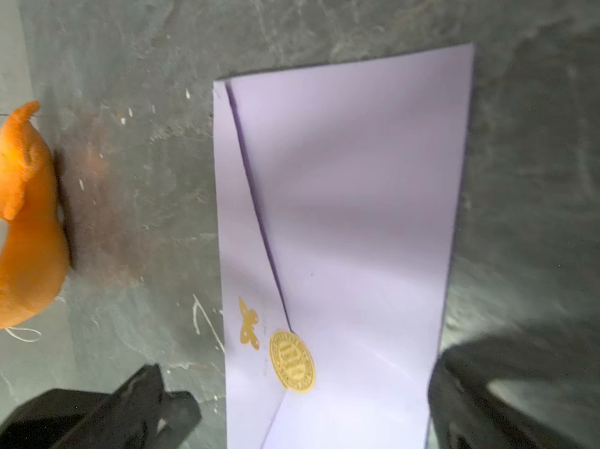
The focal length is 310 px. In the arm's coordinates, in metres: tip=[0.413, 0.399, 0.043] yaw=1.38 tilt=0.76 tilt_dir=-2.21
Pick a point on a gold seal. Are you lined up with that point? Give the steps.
Gold seal: at (290, 357)
Spot straight below the gripper: (348, 341)
Gap right in the image ≈ -0.029 m
Gap up in the image ≈ -0.020 m
Image right, in the arm's axes = (cos(yaw), sin(yaw)) = (cos(1.38), sin(1.38)) = (0.190, 0.982)
Image up, in the arm's axes = (-sin(yaw), cos(yaw)) = (-0.982, 0.190)
Move = gap right * image right + gap up * image up = -0.029 * (0.190, 0.982) + (-0.020) * (-0.982, 0.190) = (0.014, -0.032) m
New position = tip + move = (0.413, 0.399) + (0.014, -0.032) = (0.427, 0.367) m
Length of the move = sqrt(0.014^2 + (-0.032)^2) = 0.035 m
Lined up (within 0.02 m)? 0.035 >= 0.02, so no
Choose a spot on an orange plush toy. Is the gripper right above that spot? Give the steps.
Orange plush toy: at (9, 265)
Spot straight below the gripper: (348, 341)
Gap right in the image ≈ -0.345 m
Gap up in the image ≈ -0.040 m, after correcting for the viewing angle (in raw pixels, the point is above the landing spot)
Image right, in the arm's axes = (cos(yaw), sin(yaw)) = (cos(1.38), sin(1.38)) = (0.190, 0.982)
Image up, in the arm's axes = (-sin(yaw), cos(yaw)) = (-0.982, 0.190)
Move = gap right * image right + gap up * image up = -0.345 * (0.190, 0.982) + (-0.040) * (-0.982, 0.190) = (-0.026, -0.346) m
New position = tip + move = (0.413, 0.399) + (-0.026, -0.346) = (0.387, 0.053) m
Length of the move = sqrt((-0.026)^2 + (-0.346)^2) = 0.347 m
Lined up (within 0.02 m)? 0.347 >= 0.02, so no
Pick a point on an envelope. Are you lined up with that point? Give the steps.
Envelope: at (339, 141)
Spot straight below the gripper: (348, 341)
Gap right in the image ≈ -0.004 m
Gap up in the image ≈ 0.067 m
Image right, in the arm's axes = (cos(yaw), sin(yaw)) = (cos(1.38), sin(1.38)) = (0.190, 0.982)
Image up, in the arm's axes = (-sin(yaw), cos(yaw)) = (-0.982, 0.190)
Move = gap right * image right + gap up * image up = -0.004 * (0.190, 0.982) + 0.067 * (-0.982, 0.190) = (-0.067, 0.009) m
New position = tip + move = (0.413, 0.399) + (-0.067, 0.009) = (0.346, 0.408) m
Length of the move = sqrt((-0.067)^2 + 0.009^2) = 0.068 m
Lined up (within 0.02 m)? 0.068 >= 0.02, so no
